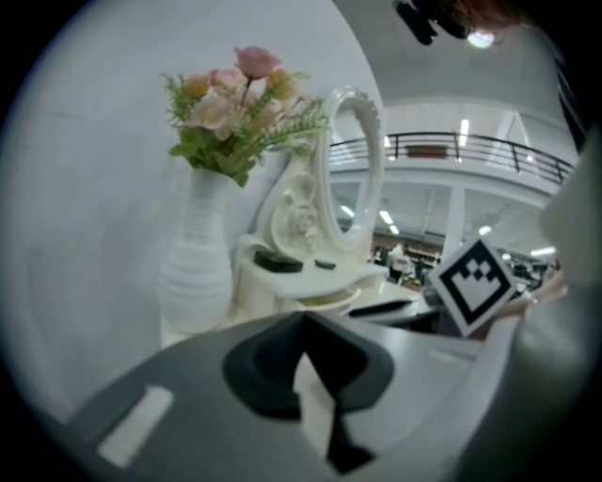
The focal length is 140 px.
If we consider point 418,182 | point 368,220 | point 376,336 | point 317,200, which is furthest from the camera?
point 418,182

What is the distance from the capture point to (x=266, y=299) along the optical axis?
0.180m

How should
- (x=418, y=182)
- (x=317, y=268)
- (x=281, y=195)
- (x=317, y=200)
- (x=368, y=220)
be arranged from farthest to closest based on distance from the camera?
(x=418, y=182) > (x=368, y=220) > (x=317, y=200) > (x=317, y=268) > (x=281, y=195)

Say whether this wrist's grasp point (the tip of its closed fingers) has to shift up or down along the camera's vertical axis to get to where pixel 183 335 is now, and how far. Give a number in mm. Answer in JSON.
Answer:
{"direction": "down", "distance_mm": 62}

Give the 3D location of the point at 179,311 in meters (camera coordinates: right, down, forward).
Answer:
(-0.137, 0.078, 0.119)

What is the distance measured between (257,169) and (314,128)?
0.602 ft

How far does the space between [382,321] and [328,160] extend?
34.7 cm

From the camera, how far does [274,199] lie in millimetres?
261

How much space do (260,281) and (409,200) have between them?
3853 mm

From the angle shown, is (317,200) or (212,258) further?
(317,200)

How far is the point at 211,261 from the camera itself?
0.145m

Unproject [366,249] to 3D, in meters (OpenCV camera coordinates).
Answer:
(0.333, 0.046, 0.703)

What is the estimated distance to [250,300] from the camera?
0.682 ft

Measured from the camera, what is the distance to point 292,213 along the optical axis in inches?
11.56

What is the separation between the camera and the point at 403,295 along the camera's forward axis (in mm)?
564

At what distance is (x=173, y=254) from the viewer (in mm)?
122

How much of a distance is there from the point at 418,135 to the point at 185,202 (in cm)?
391.9

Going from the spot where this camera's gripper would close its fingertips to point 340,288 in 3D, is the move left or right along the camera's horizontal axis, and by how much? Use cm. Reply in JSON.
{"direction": "right", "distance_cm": 5.5}

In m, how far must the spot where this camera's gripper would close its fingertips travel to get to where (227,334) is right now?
0.069

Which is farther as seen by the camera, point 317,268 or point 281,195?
point 317,268

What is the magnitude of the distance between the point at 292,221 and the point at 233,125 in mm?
205

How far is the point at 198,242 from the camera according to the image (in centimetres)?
13.5

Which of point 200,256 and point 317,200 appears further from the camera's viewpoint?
point 317,200

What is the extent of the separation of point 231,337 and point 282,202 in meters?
0.243

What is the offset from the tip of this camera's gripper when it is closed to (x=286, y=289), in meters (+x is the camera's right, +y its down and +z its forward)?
(-0.026, 0.003, 0.049)

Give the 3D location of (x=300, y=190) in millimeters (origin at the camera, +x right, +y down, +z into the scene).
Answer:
(-4, -111, 301)

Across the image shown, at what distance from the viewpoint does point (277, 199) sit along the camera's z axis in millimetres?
257
